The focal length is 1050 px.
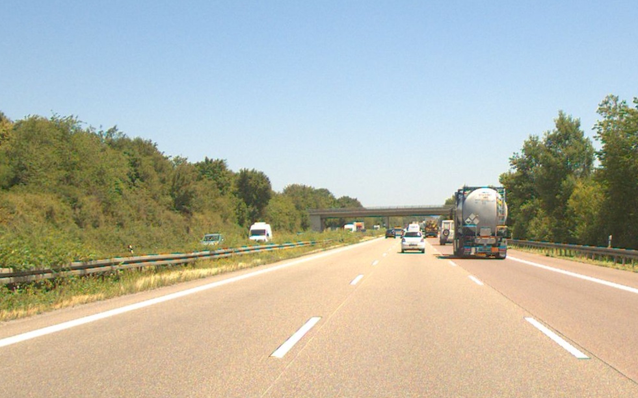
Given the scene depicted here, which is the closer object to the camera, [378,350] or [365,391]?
[365,391]

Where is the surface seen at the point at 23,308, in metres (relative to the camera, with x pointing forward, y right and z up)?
(20.63, -5.58, -1.99)

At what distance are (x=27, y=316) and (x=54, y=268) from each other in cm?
431

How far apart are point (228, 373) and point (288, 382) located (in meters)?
0.99

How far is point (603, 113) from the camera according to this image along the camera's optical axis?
6418cm

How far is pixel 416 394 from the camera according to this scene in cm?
968

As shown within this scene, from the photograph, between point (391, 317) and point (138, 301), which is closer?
point (391, 317)

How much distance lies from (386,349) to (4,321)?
8073mm

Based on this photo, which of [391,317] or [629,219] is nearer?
[391,317]

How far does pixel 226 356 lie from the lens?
12784mm

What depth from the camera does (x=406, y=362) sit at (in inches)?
478

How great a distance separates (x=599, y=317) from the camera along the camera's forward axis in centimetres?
1809

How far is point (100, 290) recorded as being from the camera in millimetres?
25032

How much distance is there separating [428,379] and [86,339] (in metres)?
6.06

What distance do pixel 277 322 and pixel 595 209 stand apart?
59606 millimetres

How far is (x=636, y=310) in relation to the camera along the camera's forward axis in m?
19.7

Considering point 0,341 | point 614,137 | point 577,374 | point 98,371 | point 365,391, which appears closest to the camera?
point 365,391

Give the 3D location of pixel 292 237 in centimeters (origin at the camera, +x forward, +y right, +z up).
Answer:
(7183, -174, -252)

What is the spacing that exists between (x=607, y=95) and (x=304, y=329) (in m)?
52.7

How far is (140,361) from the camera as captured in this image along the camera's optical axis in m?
12.5

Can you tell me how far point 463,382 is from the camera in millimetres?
10404

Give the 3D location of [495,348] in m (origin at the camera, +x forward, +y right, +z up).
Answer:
(13.37, 2.27, -1.85)

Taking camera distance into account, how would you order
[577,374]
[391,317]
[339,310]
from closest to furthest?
[577,374]
[391,317]
[339,310]
